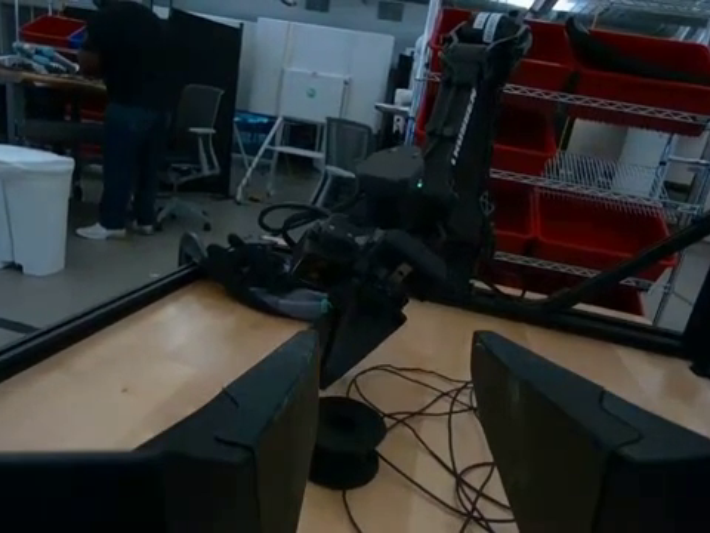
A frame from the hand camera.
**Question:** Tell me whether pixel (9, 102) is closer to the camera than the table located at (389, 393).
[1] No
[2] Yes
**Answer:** 1

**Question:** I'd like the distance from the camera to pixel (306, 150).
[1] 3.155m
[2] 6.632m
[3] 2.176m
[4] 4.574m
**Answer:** 4

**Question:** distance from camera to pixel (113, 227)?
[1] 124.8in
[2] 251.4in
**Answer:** 1

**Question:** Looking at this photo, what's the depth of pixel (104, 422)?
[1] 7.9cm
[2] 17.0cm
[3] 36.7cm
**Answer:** 3

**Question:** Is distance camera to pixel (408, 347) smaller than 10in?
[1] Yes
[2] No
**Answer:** 2

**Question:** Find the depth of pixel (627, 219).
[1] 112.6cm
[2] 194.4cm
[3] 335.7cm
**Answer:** 2

